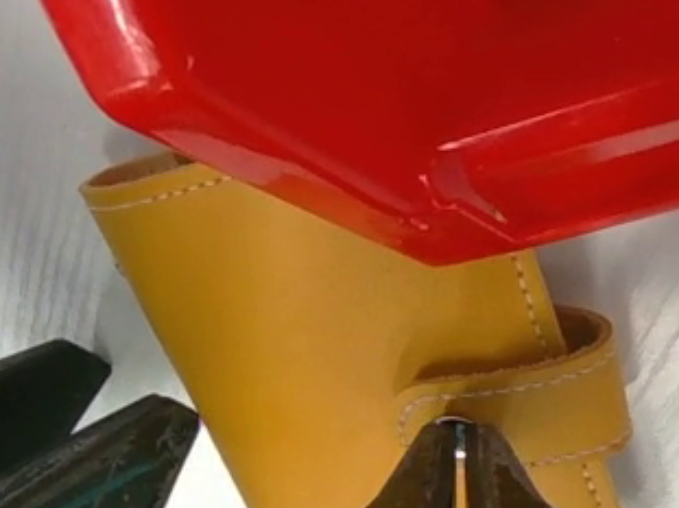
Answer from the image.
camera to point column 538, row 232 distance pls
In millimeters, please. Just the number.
117
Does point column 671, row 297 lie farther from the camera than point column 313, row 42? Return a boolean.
true
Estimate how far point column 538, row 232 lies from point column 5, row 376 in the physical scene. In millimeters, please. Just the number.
117
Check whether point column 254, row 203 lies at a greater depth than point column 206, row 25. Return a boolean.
true
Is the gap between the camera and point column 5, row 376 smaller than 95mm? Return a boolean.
false
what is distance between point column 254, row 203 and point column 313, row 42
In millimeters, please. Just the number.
60
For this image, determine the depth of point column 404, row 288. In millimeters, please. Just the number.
152
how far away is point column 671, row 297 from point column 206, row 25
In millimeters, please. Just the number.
101
